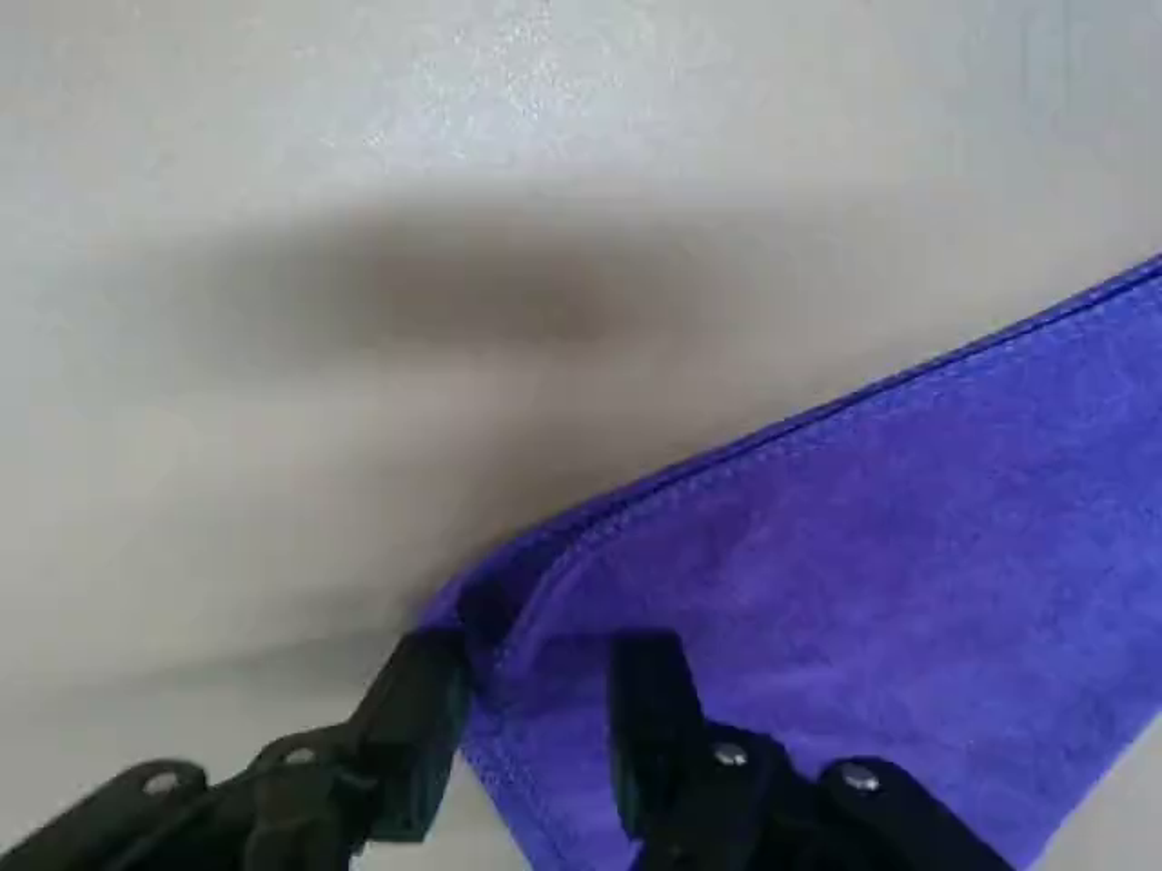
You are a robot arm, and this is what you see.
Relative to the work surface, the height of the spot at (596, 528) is 0.0 centimeters.
